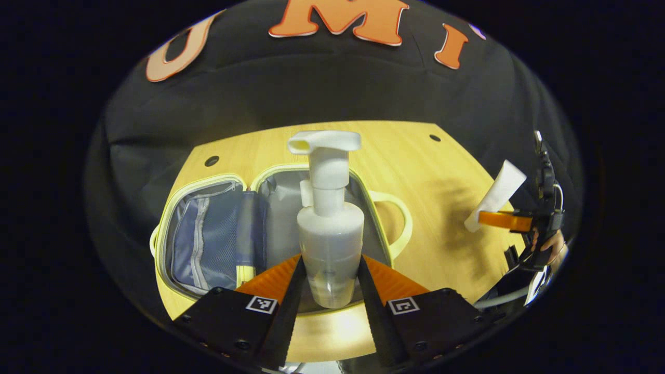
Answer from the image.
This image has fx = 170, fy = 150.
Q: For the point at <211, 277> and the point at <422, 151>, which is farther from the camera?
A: the point at <422, 151>
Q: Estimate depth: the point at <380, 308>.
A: 6.5cm
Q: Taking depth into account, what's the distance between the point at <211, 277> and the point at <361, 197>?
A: 34.0cm
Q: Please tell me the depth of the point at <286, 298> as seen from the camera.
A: 7.5cm
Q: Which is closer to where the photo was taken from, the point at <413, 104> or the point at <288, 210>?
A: the point at <288, 210>
